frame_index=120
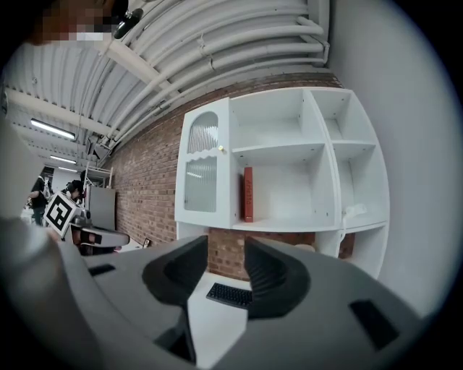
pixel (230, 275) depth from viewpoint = 67 cm
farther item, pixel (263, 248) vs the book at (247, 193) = the book at (247, 193)
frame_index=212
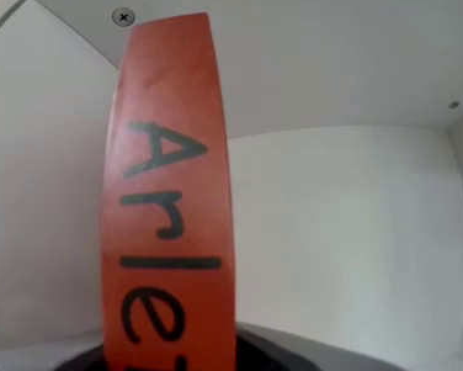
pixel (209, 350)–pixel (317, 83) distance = 22 cm
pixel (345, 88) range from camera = 17 cm
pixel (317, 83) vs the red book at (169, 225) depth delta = 12 cm
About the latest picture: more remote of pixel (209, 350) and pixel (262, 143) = pixel (262, 143)
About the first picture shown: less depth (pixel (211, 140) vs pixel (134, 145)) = pixel (211, 140)
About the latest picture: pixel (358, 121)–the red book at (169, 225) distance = 26 cm
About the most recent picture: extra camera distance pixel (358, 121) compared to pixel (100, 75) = 10 cm
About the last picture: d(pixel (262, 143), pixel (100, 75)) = 18 cm
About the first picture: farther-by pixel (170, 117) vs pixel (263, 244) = 112 cm
